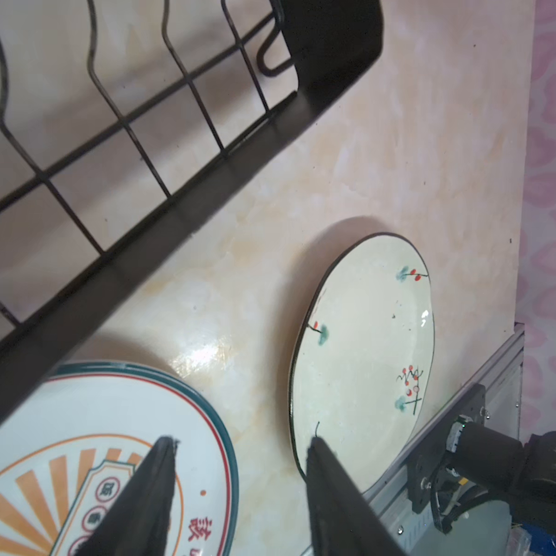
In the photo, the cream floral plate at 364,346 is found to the right of the gripper.
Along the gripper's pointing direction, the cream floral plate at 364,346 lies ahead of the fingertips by 15.3 centimetres.
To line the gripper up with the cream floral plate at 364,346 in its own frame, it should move 10.8 centimetres right and 8.4 centimetres down.
